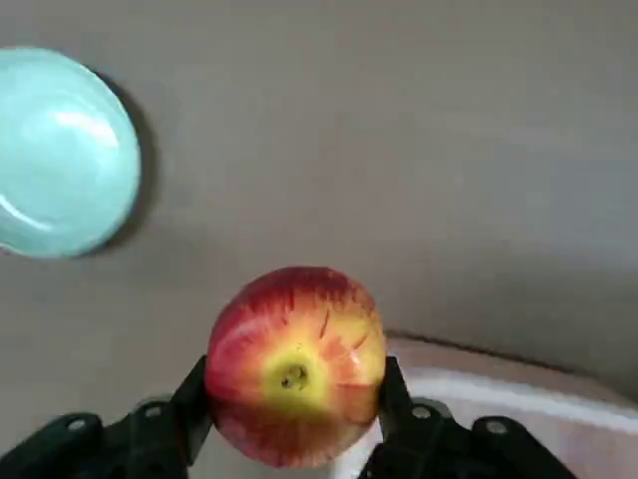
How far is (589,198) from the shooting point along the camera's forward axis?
15.77 inches

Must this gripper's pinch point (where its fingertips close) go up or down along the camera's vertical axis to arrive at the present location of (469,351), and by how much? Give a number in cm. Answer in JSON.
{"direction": "down", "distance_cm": 6.5}

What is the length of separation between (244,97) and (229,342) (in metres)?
0.326

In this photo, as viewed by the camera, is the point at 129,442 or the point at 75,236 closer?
the point at 129,442

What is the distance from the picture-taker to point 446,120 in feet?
1.284

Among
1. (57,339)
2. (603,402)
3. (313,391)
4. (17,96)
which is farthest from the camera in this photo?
(57,339)

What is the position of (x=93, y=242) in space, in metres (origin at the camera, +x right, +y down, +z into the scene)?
(-0.234, -0.002, 0.394)

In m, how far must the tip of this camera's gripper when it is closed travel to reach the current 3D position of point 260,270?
0.265

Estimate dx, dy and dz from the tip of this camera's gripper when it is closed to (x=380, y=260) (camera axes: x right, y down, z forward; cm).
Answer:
(7.1, -3.4, 25.5)

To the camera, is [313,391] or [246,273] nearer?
[313,391]

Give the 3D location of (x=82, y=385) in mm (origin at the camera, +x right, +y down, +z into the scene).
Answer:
(-269, 158, 432)

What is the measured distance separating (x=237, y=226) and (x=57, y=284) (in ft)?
0.687

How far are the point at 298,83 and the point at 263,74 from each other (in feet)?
0.118

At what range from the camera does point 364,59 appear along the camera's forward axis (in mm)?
384

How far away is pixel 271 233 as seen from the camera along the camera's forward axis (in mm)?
408

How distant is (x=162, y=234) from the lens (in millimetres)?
409

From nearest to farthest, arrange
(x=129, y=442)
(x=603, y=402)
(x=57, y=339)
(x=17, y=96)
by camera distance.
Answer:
(x=129, y=442), (x=603, y=402), (x=17, y=96), (x=57, y=339)

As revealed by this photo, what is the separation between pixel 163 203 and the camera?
40.4cm

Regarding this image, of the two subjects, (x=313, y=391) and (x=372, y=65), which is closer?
(x=313, y=391)

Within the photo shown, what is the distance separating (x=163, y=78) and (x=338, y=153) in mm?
192

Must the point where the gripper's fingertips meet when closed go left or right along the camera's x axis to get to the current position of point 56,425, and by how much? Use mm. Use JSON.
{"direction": "left", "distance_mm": 60}

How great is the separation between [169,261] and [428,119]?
1.009 feet

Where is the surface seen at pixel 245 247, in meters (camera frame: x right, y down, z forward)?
(-0.079, 0.003, 0.410)

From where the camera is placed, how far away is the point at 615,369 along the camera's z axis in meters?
0.426

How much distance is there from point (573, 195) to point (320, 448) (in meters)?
0.399

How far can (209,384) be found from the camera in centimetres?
12.4

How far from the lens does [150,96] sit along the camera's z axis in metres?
0.390
